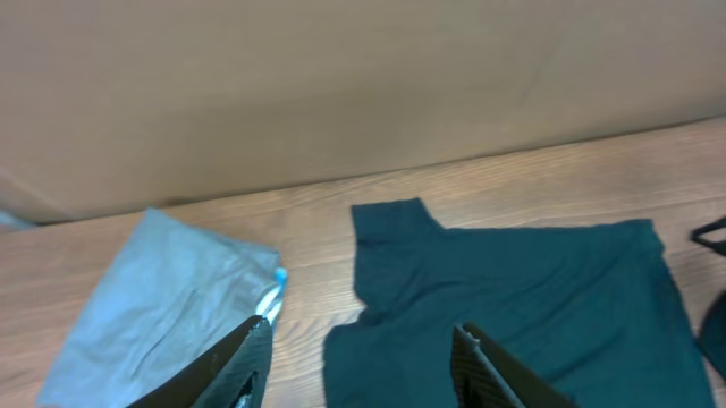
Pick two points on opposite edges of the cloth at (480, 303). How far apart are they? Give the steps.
True size ≈ 50.0 cm
Edges: (365, 303), (681, 303)
Apparent size = 681 - 365 = 316 px
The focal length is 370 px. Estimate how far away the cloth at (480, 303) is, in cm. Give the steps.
Depth = focal length × true size / apparent size = 370 × 50.0 / 316 = 58.5 cm
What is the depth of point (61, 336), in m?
0.567
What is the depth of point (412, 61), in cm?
48.0
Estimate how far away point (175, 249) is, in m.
0.531
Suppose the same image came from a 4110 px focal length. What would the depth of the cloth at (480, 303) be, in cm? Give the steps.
Depth = focal length × true size / apparent size = 4110 × 50.0 / 316 = 650.3 cm
